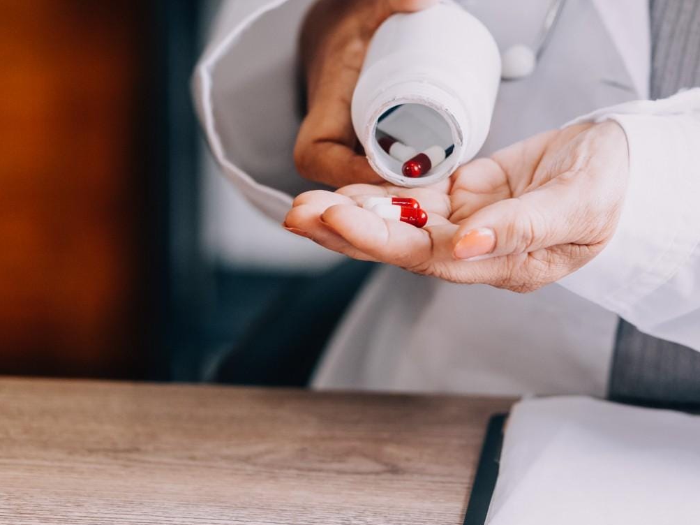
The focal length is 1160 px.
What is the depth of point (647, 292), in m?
0.53
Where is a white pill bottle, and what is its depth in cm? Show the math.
Location: (427, 89)
Opposite edges: (391, 181), (458, 8)
Size in the image = sqrt((458 - 391)**2 + (181 - 8)**2) = 186 px
Physical size ~ 8.0 cm
Depth = focal length * physical size / size in the image = 1160 * 8.0 / 186 = 49.9 cm
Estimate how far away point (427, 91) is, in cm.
47.7
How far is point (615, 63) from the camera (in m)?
0.62
